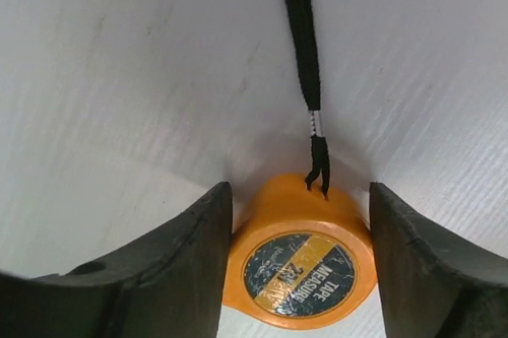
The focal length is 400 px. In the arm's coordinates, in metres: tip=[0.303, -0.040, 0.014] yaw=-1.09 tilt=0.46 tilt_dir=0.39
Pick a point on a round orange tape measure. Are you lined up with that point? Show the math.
Round orange tape measure: pixel (300, 265)
Going straight down, the gripper lands at: (300, 193)
Error right in the picture ≈ -0.001 m
Error up in the picture ≈ -0.013 m
Picture right, in the arm's axes = (cos(yaw), sin(yaw)) = (cos(-1.09), sin(-1.09)) = (0.462, -0.887)
Picture up, in the arm's axes = (-sin(yaw), cos(yaw)) = (0.887, 0.462)
Move = error right × picture right + error up × picture up = -0.001 × (0.462, -0.887) + (-0.013) × (0.887, 0.462) = (-0.012, -0.005) m
Target = tip + move = (0.303, -0.040) + (-0.012, -0.005) = (0.291, -0.045) m
Distance to move = √((-0.012)² + (-0.005)²) = 0.013 m
Lined up (within 0.02 m)? 0.013 < 0.02, so yes
